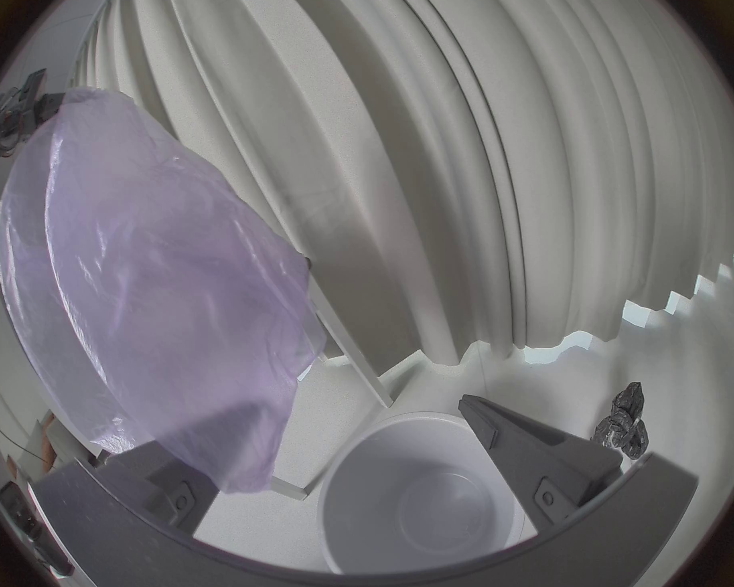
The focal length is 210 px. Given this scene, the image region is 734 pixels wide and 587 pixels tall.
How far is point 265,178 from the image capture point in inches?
13.60

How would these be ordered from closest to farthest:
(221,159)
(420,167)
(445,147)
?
(445,147), (420,167), (221,159)

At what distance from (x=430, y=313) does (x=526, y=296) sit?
21.4cm

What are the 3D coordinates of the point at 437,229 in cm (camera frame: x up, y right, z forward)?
(12.4, 13.8, 38.4)

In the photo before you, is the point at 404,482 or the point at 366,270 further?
the point at 366,270

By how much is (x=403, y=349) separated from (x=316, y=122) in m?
0.613

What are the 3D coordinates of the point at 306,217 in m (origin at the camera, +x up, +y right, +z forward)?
(0.154, -0.122, 0.398)

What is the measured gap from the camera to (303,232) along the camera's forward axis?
1.328 ft

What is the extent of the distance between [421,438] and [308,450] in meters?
0.418

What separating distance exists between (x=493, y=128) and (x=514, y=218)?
14.9 cm

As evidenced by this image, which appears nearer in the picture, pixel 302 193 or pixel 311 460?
pixel 302 193

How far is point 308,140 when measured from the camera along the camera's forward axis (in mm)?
352

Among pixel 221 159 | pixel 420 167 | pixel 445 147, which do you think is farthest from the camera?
pixel 221 159

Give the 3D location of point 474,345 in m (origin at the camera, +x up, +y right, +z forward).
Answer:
(-0.147, 0.311, 0.549)

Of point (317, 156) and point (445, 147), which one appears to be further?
point (317, 156)

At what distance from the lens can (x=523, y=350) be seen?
461 millimetres

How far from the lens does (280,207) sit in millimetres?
373

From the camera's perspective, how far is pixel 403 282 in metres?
0.473

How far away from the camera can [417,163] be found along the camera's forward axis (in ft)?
1.100

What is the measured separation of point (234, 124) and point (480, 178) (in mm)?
457

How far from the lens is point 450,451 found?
0.828 feet

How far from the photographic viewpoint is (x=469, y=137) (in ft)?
0.802

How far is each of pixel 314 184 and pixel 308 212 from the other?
0.060 metres
